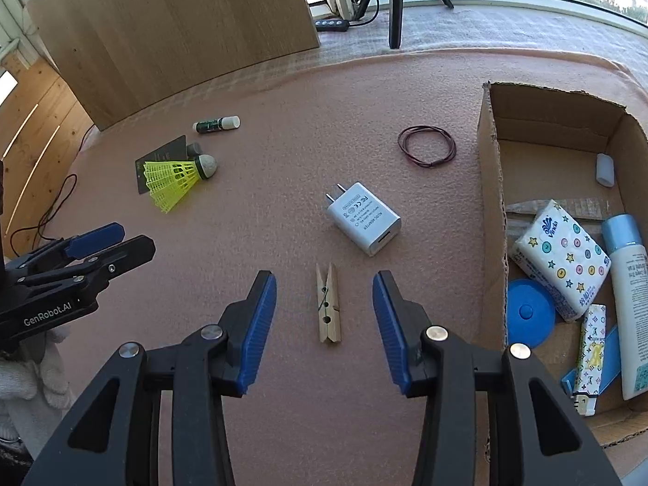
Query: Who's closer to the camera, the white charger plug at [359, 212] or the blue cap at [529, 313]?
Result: The blue cap is the nearer one.
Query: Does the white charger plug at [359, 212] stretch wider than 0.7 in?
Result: yes
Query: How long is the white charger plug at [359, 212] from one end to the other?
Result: It comes to about 5.0 cm.
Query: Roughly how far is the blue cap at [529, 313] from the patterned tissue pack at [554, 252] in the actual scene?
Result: My estimate is 4.4 cm.
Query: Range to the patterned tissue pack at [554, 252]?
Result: It's about 14.3 cm away.
